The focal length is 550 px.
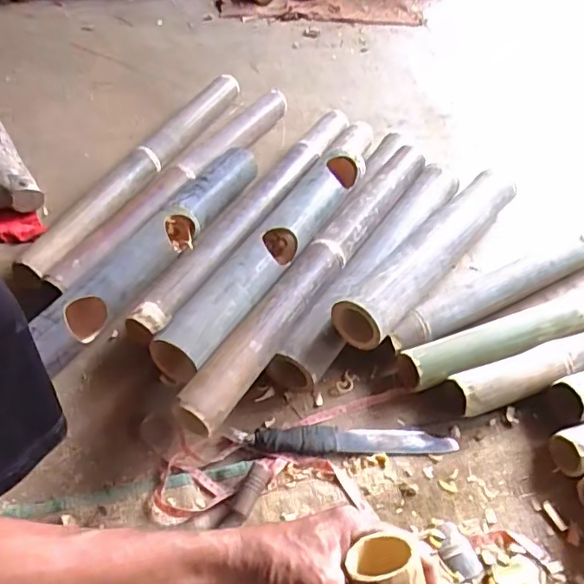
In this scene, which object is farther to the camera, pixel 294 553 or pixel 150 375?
pixel 150 375

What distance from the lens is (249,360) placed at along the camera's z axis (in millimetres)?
649

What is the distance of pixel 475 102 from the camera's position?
1.18 metres

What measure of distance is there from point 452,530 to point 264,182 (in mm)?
609

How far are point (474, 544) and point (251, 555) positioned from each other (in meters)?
0.34

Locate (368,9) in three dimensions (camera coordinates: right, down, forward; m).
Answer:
(0.181, -0.669, 1.309)

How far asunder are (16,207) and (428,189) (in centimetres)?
68.6

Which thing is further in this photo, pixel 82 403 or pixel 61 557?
pixel 82 403

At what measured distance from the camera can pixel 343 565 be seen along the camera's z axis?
39.0 cm

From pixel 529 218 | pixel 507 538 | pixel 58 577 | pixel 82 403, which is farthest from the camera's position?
pixel 529 218

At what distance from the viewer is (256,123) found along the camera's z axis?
1032mm

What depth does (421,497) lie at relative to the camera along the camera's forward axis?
648mm

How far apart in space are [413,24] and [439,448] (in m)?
1.04

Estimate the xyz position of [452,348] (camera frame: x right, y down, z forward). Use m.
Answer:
(0.213, 0.075, 0.729)

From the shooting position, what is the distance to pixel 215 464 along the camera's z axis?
2.181ft

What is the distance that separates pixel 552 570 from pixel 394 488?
185mm

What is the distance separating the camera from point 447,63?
1.24 meters

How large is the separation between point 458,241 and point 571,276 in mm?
216

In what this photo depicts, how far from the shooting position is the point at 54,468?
2.162ft

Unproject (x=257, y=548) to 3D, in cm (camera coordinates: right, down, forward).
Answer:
(-2.5, 18.2, 38.8)

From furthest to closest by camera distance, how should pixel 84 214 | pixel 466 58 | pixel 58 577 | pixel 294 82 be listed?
pixel 466 58, pixel 294 82, pixel 84 214, pixel 58 577

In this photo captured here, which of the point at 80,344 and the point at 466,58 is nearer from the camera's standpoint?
the point at 80,344

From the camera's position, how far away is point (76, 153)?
3.522 ft
